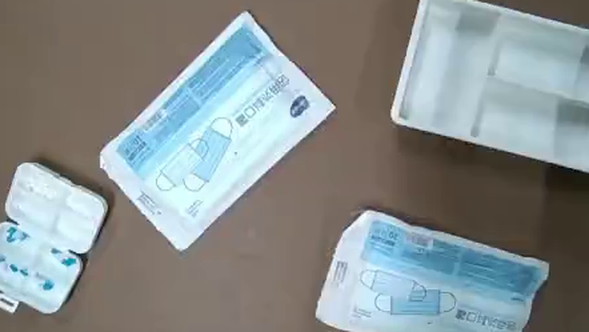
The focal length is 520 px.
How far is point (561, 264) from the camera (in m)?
0.601
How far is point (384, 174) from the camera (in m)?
0.594
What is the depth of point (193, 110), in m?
0.585
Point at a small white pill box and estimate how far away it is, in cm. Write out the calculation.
Pixel: (29, 260)
Endpoints: (8, 311), (67, 180)
Size in the image = sqrt((67 - 8)^2 + (311 - 180)^2) = 144 px
Real size ≈ 17.5 cm
Distance = focal length * real size / size in the image = 520 * 17.5 / 144 = 63.2 cm
